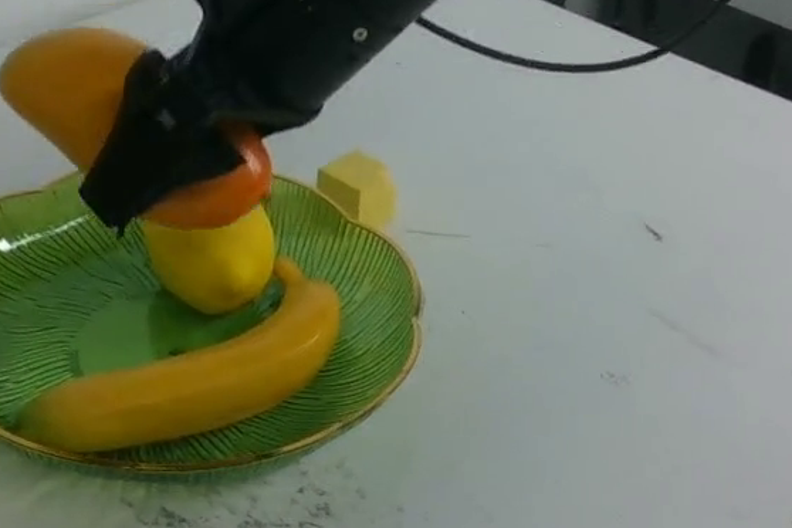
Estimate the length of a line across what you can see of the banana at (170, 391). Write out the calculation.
True span ≈ 15.2 cm
Endpoints: (68, 450), (337, 298)
Apparent span = √((337 − 68)² + (450 − 298)²) = 309 px
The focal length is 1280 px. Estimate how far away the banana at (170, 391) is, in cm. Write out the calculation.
Depth = focal length × true span / apparent span = 1280 × 15.2 / 309 = 63.0 cm
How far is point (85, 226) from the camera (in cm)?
69.5
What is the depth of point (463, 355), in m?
0.684
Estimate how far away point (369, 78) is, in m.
0.936
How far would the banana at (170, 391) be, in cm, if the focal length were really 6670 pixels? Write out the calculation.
Depth = focal length × true span / apparent span = 6670 × 15.2 / 309 = 328.1 cm
